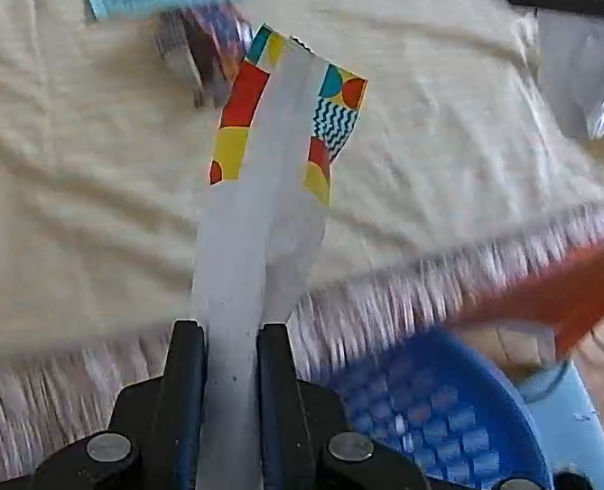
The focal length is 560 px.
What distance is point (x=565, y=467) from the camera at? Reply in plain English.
Point (x=565, y=467) sits about 0.570 metres away.
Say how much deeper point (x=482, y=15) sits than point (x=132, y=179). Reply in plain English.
It's 0.167 metres deeper.
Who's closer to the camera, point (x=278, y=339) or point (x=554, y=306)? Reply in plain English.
Point (x=278, y=339) is in front.
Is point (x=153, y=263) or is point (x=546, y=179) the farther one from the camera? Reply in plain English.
Point (x=546, y=179) is further away.
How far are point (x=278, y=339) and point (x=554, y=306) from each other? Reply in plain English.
That's roughly 0.433 metres.
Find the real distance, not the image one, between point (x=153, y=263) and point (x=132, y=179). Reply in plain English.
That's roughly 0.042 metres.
